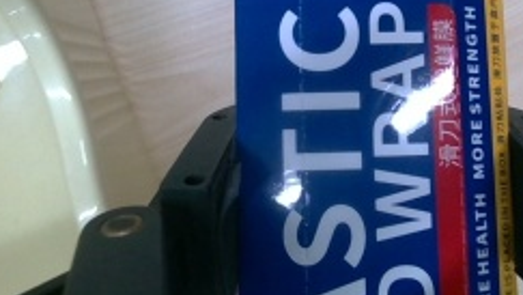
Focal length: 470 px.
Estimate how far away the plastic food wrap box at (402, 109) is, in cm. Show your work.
Actual size ≈ 5.0 cm
Opposite edges: (237, 111), (506, 108)
Apparent size = √((506 − 237)² + (111 − 108)²) = 269 px
Distance = focal length × actual size ÷ apparent size = 470 × 5.0 ÷ 269 = 8.7 cm
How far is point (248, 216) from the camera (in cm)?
8.4
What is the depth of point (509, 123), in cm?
9.2
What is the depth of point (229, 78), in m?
0.31
